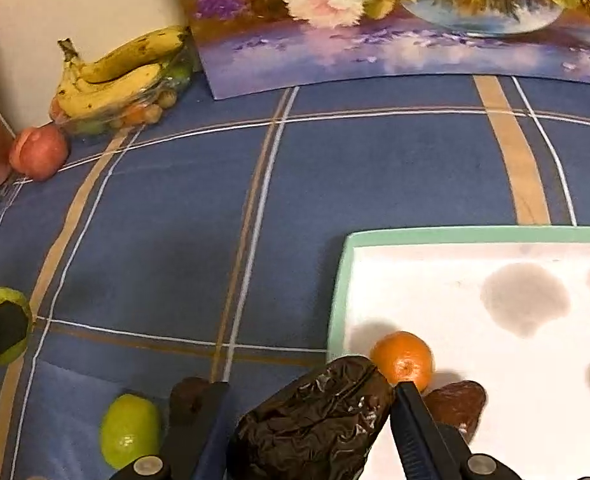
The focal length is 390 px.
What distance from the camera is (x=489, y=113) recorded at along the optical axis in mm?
308

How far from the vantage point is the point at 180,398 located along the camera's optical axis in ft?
0.666

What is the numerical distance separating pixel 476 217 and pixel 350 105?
175 millimetres

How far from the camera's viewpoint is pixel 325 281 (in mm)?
254

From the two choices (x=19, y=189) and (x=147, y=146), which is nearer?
(x=147, y=146)

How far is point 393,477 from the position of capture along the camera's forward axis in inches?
6.72

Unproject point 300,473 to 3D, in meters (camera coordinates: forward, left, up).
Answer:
(0.083, -0.001, -0.057)

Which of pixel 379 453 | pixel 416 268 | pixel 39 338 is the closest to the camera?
pixel 379 453

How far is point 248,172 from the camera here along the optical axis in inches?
13.23

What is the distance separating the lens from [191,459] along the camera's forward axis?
0.246 feet

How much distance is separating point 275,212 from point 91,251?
7.44 inches

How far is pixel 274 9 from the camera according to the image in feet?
1.157

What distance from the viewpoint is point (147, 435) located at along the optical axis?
19.8 centimetres

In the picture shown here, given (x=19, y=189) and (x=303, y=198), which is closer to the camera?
(x=303, y=198)

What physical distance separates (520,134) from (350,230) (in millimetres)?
175

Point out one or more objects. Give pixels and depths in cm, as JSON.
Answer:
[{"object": "white tray", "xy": [522, 234], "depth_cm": 21.1}, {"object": "small green fruit", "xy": [131, 430], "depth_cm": 19.4}, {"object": "dark wrinkled fruit", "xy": [306, 452], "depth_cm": 8.7}, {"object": "brown fruit", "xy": [458, 403], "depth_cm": 16.1}]

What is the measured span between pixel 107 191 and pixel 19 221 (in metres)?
0.175

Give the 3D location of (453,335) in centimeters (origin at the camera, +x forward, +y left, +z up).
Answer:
(20.8, -9.2, -5.4)
